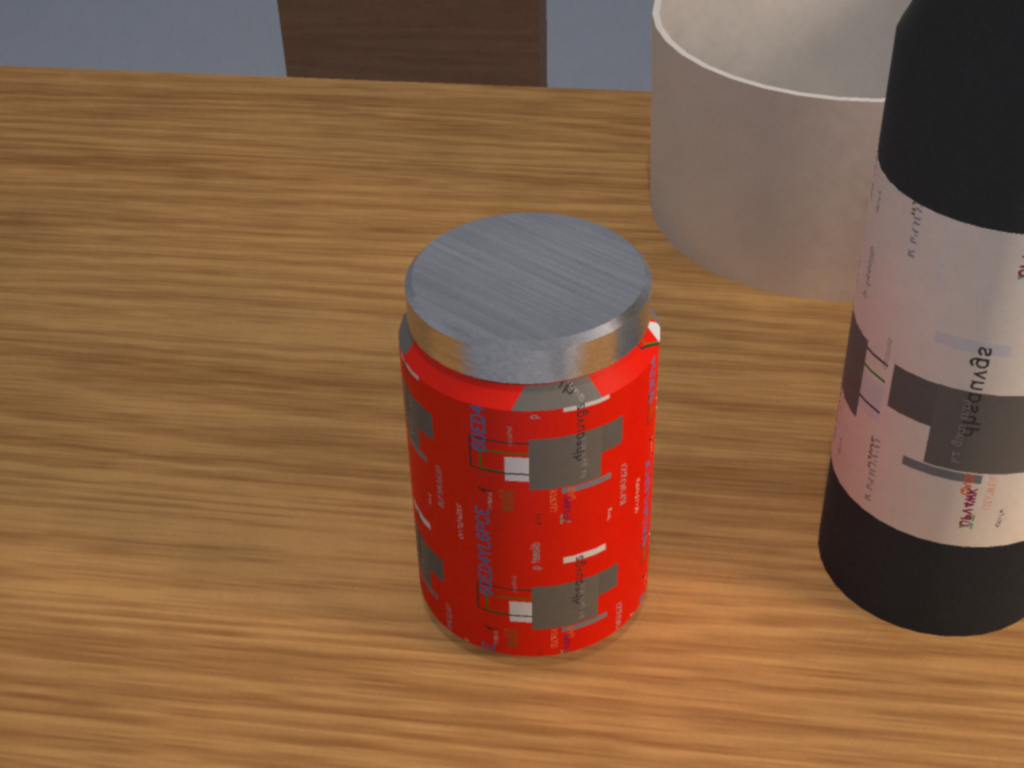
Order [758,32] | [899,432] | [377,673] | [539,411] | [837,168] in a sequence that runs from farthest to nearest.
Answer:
[758,32]
[837,168]
[377,673]
[899,432]
[539,411]

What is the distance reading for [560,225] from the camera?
1.361 ft

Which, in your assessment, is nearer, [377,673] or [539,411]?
[539,411]

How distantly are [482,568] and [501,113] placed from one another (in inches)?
15.19

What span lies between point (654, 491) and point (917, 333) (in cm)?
14.2

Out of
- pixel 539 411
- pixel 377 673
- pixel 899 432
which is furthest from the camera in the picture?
pixel 377 673

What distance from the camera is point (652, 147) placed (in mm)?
643

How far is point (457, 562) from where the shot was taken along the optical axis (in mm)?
423

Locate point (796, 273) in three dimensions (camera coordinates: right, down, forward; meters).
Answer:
(0.122, -0.047, 0.595)

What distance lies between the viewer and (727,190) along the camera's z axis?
0.59 meters

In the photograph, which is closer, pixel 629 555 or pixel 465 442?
pixel 465 442

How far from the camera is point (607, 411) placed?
1.265ft

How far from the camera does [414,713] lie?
0.43m

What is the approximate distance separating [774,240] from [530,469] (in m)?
0.24

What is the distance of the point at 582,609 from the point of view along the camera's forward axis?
1.406 ft

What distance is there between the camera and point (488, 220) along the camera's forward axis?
41.8cm

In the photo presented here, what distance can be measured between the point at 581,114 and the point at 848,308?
0.21 m

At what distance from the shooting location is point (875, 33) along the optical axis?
2.264 feet

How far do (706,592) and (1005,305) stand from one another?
0.15 metres

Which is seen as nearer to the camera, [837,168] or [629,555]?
[629,555]

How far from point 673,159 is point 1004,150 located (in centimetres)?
27.5

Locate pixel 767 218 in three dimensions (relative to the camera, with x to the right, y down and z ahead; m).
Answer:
(0.107, -0.070, 0.585)

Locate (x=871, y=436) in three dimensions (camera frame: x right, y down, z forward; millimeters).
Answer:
(109, 16, 422)
